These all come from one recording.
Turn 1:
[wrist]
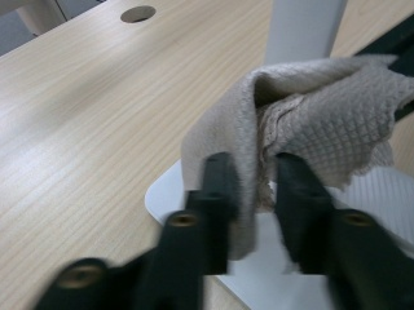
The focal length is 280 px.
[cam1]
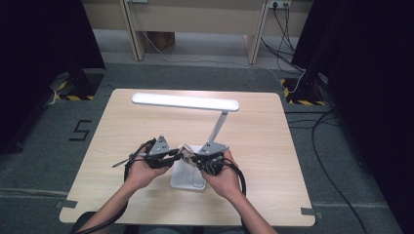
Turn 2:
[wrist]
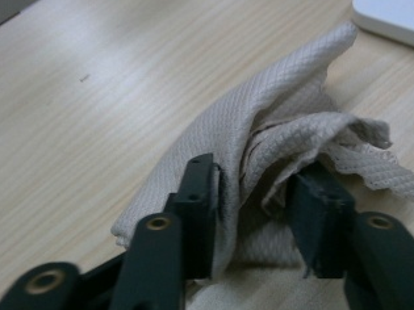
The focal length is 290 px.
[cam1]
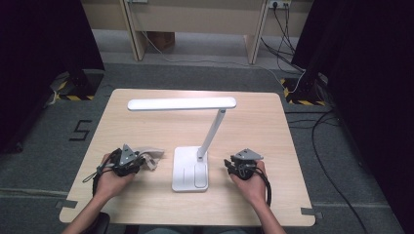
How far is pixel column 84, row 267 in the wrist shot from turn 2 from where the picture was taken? 138 millimetres.
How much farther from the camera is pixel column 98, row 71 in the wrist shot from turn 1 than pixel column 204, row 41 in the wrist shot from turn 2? 114 millimetres.
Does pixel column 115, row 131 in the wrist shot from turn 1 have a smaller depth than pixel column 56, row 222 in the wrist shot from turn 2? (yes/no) No.
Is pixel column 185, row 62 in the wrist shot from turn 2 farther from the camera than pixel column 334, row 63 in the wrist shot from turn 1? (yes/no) Yes.
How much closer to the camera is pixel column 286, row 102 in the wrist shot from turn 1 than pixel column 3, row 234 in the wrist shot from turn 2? 86 millimetres.
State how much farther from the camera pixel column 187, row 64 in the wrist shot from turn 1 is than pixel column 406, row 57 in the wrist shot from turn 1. 216 millimetres.
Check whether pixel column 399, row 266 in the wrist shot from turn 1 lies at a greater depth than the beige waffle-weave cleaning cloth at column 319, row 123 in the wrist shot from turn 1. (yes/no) No.
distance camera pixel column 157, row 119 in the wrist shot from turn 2 179 millimetres.
